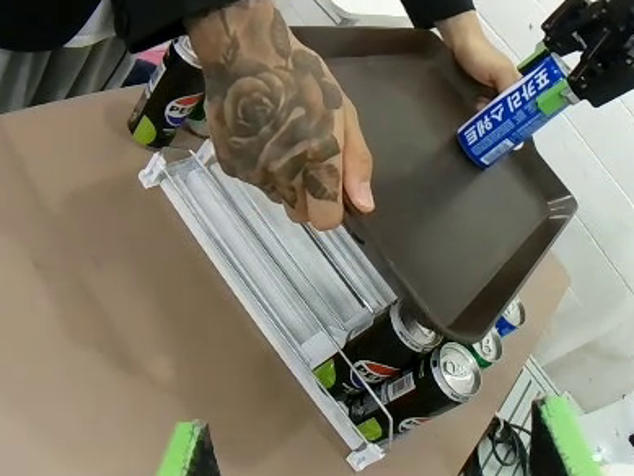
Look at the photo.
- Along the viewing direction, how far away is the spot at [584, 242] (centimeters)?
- 198.0 cm or so.
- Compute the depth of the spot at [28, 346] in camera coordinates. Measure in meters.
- The spot at [28, 346] sits about 0.445 m away.
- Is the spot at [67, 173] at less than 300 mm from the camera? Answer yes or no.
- no
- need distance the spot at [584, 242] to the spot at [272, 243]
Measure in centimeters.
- It's about 165.9 cm.
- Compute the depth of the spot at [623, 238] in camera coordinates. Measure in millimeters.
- 1885 mm or so.
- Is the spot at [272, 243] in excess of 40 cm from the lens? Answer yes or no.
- yes
